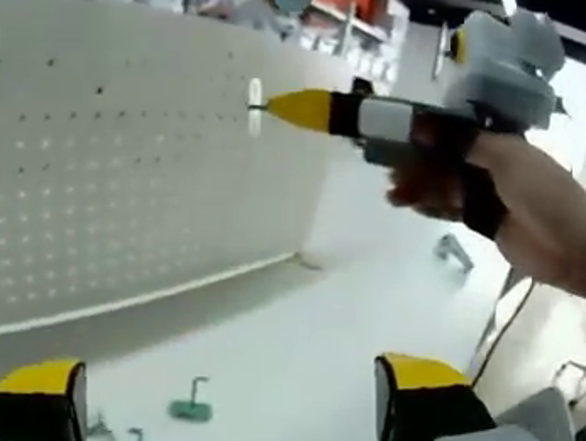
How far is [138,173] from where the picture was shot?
0.36 meters

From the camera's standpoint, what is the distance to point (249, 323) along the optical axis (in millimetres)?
485

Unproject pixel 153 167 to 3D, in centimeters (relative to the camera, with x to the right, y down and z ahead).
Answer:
(-15.5, -5.9, 37.6)

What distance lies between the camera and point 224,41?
0.37m

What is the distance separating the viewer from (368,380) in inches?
17.08

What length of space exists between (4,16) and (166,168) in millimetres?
247

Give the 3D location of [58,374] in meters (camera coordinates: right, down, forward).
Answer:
(-0.066, 0.048, 0.083)

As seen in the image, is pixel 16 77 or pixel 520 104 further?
pixel 16 77

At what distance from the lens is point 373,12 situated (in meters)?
4.19

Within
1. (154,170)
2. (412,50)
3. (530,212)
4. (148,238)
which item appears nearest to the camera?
(530,212)

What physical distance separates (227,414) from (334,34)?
3956mm

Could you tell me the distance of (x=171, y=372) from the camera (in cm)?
36.7

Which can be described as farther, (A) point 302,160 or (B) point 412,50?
(B) point 412,50

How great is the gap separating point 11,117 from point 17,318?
0.24 meters

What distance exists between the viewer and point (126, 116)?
32.4cm

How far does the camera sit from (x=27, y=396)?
69mm

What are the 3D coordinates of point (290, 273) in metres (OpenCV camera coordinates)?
(-0.003, 0.093, 0.629)

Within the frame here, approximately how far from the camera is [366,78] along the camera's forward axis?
4.41 m

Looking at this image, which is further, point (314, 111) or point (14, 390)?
point (314, 111)

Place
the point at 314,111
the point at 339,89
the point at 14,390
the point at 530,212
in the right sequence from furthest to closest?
the point at 339,89 → the point at 314,111 → the point at 530,212 → the point at 14,390

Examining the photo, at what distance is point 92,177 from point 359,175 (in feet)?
3.83

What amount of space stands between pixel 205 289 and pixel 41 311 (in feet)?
0.80

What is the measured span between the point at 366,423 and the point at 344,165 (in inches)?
47.73
